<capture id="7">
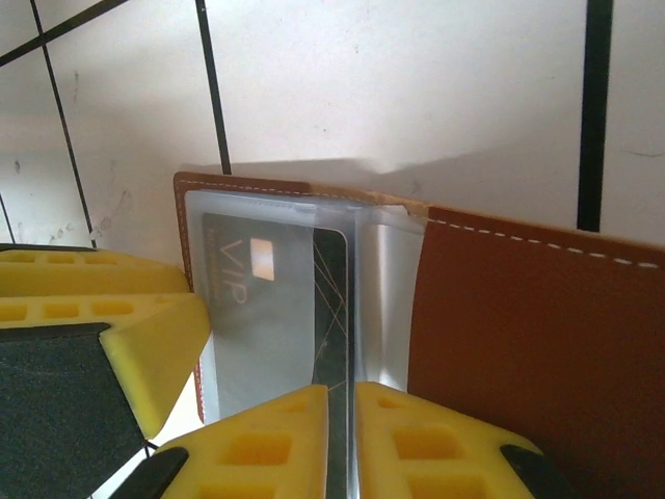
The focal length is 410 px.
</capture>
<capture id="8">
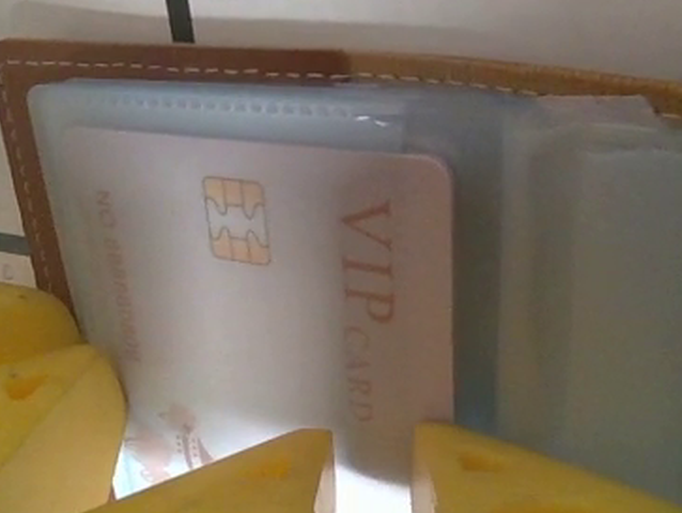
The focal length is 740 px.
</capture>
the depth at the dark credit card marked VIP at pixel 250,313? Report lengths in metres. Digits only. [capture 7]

0.119

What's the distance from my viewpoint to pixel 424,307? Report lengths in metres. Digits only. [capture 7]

0.073

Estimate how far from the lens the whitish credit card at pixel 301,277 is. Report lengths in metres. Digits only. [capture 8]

0.090

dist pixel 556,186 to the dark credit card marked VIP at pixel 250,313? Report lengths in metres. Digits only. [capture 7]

0.083

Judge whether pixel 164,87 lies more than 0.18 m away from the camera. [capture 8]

no

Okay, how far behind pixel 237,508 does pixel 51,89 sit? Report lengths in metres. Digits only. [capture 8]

0.027

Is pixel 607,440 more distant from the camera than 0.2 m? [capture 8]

no

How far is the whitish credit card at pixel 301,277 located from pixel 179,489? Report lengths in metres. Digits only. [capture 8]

0.027

